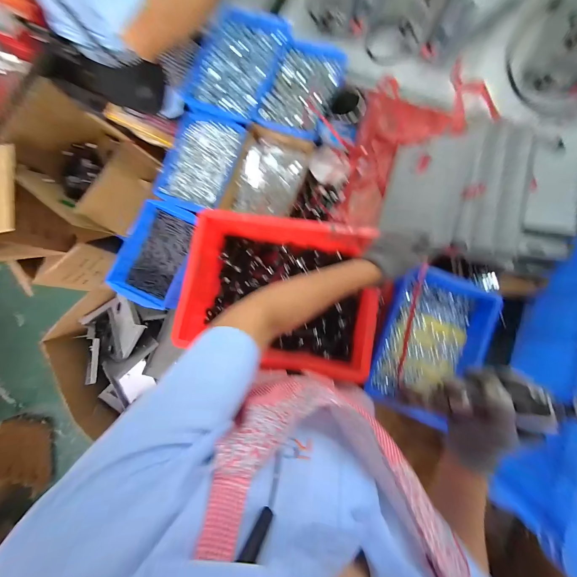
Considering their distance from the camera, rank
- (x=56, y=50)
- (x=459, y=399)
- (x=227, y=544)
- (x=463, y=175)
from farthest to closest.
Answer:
(x=56, y=50)
(x=463, y=175)
(x=459, y=399)
(x=227, y=544)

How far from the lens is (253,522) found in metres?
0.155

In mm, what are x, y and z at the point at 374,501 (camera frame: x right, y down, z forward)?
(65, 162, 191)

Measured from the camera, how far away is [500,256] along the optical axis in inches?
20.22

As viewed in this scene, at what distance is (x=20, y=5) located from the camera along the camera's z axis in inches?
34.55

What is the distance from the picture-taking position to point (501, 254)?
0.509 m

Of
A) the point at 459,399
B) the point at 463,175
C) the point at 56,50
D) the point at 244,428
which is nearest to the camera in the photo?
the point at 244,428

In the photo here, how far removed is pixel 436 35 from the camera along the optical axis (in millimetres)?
635

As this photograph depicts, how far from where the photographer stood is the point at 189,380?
0.779ft

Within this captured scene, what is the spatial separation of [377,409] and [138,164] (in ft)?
4.583

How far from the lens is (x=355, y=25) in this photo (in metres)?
0.692

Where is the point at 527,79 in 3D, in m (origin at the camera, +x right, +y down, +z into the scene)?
(0.610, -0.534, 0.642)

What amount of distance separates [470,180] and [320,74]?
46.5 cm

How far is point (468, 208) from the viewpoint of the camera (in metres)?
0.510

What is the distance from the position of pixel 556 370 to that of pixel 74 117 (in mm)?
1802

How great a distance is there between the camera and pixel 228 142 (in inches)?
25.84

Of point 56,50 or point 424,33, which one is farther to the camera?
point 56,50

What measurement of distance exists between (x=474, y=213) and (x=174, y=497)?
2.136 ft

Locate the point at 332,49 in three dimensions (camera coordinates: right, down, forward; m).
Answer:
(0.115, -0.631, 0.664)

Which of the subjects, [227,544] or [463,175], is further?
[463,175]

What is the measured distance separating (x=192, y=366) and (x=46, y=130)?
55.08 inches

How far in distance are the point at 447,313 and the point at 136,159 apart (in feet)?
4.208

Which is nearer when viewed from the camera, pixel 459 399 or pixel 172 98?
pixel 459 399
